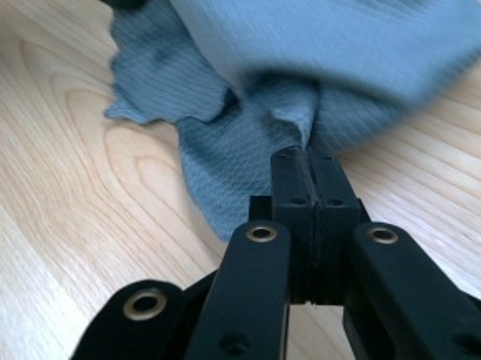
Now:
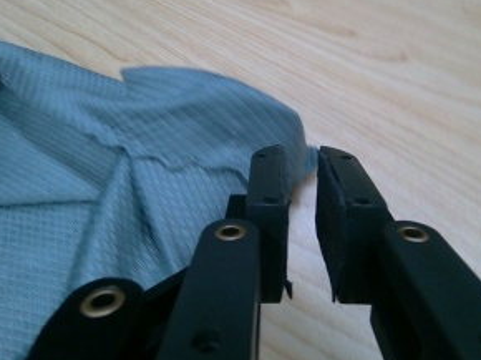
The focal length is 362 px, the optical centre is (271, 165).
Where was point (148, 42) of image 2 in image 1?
out of view
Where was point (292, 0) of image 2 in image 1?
out of view
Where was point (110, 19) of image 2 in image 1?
out of view
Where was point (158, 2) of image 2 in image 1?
out of view
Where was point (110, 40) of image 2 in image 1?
out of view
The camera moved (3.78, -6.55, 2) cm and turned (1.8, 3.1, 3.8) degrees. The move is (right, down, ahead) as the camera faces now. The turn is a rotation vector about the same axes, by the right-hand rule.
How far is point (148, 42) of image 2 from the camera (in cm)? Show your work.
Same point in image 1: out of view, so can't triangulate
Estimated depth ~ 20.6 cm
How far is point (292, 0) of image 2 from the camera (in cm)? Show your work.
Same point in image 1: out of view, so can't triangulate
Estimated depth ~ 22.4 cm
